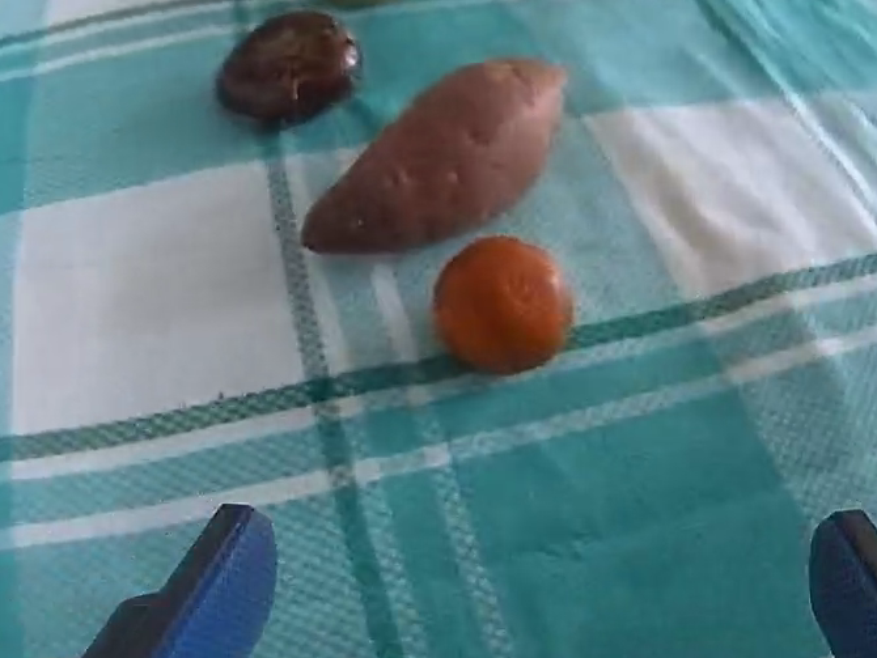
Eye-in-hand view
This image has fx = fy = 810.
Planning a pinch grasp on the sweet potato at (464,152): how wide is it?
approx. 35 mm
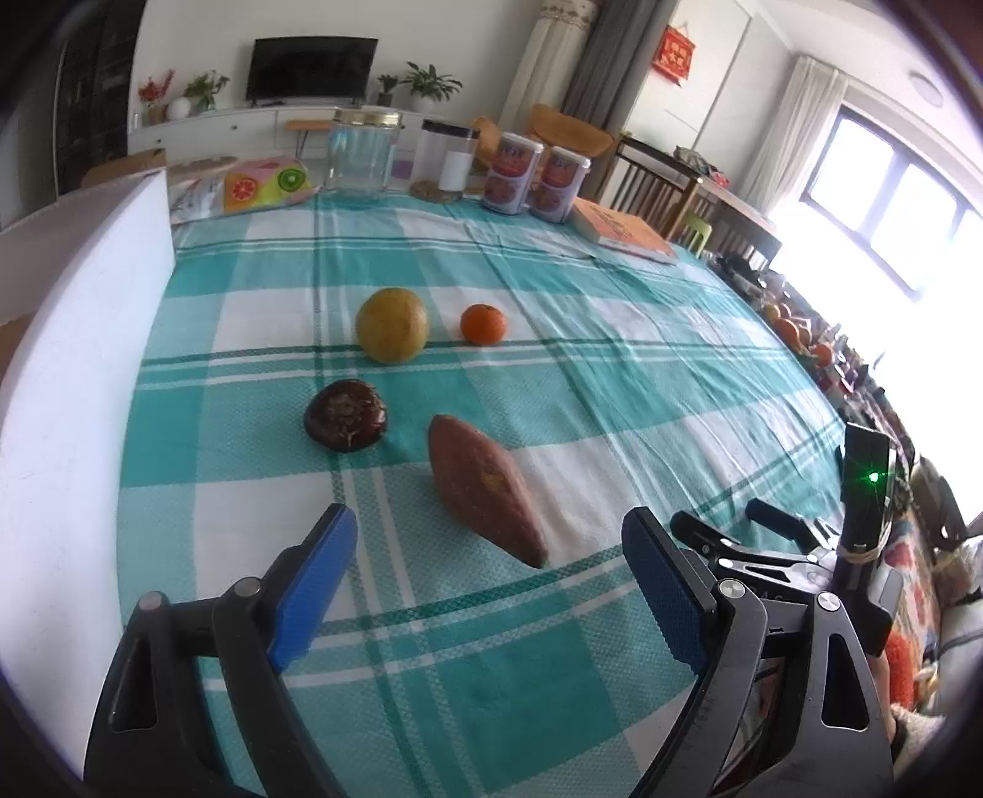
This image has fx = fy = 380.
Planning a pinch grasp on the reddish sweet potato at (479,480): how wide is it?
approx. 38 mm
